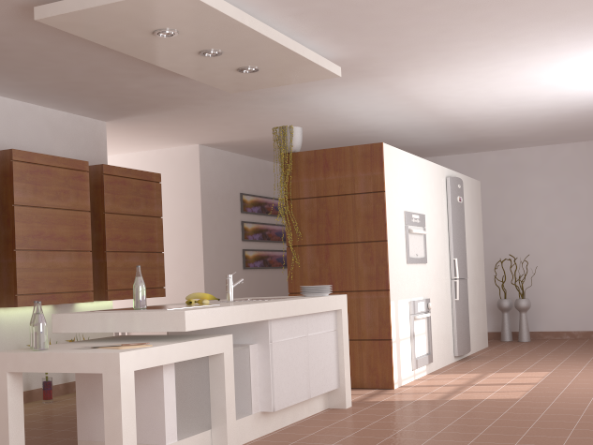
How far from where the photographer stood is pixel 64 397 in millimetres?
6947

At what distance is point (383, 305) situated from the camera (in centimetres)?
671

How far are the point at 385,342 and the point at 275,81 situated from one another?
2258 millimetres

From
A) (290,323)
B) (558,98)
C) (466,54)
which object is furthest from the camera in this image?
(558,98)

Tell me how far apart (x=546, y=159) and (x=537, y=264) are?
4.46 feet

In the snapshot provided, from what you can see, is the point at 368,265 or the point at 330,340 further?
the point at 368,265

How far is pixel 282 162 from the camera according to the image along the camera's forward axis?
7.09 metres

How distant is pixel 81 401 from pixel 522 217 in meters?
7.90

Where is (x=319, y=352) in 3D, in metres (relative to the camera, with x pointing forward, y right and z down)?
(5.52, 0.16, 0.87)

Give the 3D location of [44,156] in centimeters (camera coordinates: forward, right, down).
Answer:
(660, -200, -52)

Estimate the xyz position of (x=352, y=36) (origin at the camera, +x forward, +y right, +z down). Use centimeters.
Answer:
(550, 37, -122)

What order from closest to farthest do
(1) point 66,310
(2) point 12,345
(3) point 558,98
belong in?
1. (2) point 12,345
2. (1) point 66,310
3. (3) point 558,98

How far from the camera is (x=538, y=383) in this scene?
21.9 feet

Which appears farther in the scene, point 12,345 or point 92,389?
point 12,345

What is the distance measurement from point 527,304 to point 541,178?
1.66m

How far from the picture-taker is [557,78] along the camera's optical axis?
23.0 ft

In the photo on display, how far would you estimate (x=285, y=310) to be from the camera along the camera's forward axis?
4.99 meters

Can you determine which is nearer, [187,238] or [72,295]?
[72,295]

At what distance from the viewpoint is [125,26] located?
4.62m

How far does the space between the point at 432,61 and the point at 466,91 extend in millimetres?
1194

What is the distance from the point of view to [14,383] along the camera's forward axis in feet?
12.6

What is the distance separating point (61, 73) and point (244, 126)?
2.73m

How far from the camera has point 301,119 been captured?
8296 millimetres
